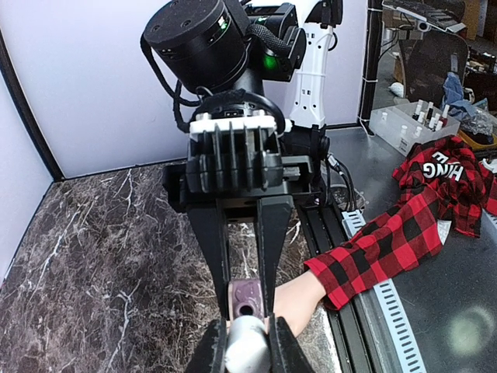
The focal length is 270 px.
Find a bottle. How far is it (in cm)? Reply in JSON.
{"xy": [251, 299], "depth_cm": 14.3}
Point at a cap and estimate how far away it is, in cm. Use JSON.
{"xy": [247, 350], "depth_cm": 6.8}
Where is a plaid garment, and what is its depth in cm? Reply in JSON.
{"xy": [454, 176], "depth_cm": 46.0}
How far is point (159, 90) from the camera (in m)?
0.640
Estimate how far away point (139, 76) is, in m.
0.609
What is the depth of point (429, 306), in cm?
33.6
